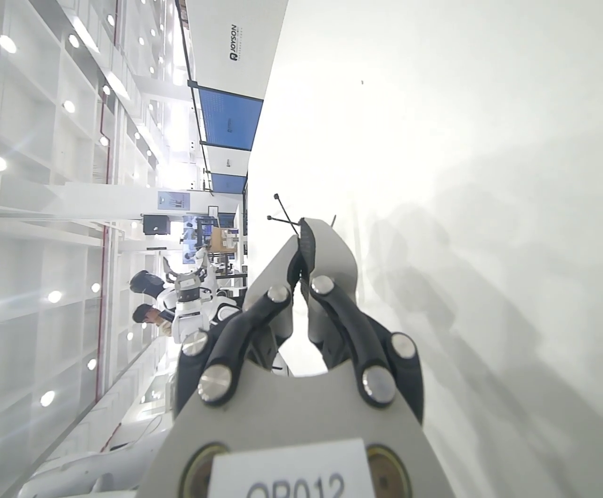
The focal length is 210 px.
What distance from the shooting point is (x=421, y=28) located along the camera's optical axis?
101 mm

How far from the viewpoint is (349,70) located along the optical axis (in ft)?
0.540

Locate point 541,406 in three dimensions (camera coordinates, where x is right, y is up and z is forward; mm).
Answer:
(66, -50, 61)

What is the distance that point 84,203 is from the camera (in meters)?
3.013

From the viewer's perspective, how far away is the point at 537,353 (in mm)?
62

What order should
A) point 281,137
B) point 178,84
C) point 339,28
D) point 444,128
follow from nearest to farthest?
point 444,128 → point 339,28 → point 281,137 → point 178,84

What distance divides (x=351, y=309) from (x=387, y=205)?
0.234 ft

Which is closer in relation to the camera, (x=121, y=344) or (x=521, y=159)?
(x=521, y=159)

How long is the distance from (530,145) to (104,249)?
5.386 meters

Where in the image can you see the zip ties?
(288, 219)

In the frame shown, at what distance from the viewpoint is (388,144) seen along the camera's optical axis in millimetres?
122

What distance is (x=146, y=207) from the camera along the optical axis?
11.088 ft

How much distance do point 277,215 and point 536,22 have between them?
38.9 cm

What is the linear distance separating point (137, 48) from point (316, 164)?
6.045m

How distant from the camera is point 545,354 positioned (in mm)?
60

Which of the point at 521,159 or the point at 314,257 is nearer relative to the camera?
the point at 521,159

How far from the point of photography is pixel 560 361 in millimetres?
57

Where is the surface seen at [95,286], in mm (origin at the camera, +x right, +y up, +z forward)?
(-3878, -945, 3732)
